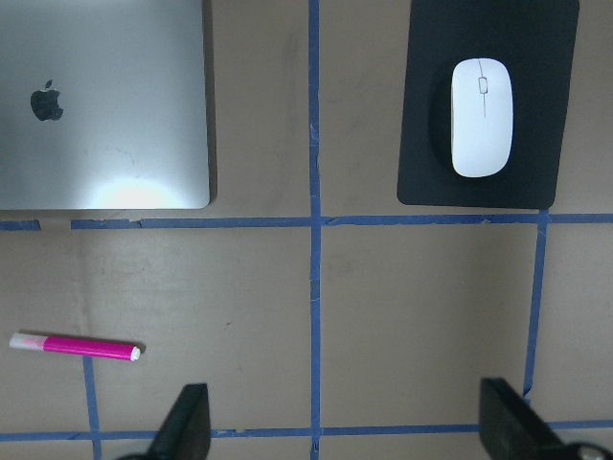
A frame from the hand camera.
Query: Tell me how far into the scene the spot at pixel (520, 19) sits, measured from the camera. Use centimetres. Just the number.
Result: 42.8
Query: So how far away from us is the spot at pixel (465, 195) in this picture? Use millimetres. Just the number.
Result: 457
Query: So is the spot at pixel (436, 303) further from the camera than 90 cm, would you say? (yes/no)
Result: No
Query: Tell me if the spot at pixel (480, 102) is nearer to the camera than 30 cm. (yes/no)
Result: No
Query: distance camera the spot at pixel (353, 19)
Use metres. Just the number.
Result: 0.424
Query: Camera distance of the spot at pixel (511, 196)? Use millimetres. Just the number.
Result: 459
